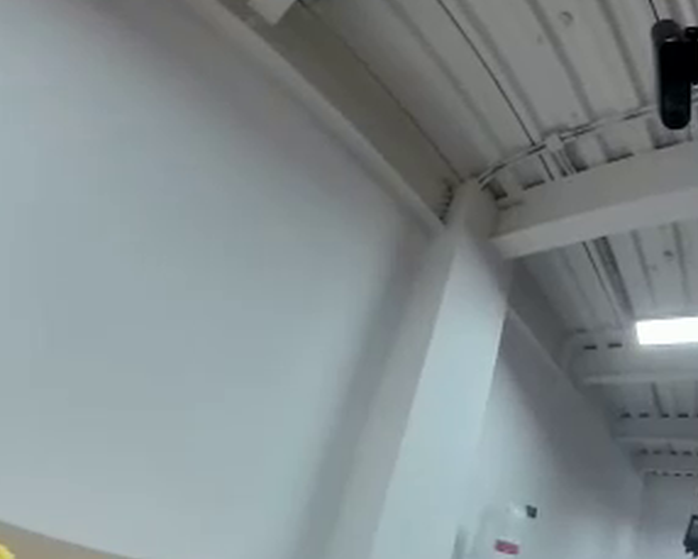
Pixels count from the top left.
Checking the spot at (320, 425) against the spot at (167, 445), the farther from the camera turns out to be the spot at (320, 425).
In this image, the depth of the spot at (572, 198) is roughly 1.71 meters.
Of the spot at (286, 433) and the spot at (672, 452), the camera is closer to the spot at (286, 433).
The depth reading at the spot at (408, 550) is 1.13 meters.
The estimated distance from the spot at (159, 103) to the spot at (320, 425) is 1.32 meters.
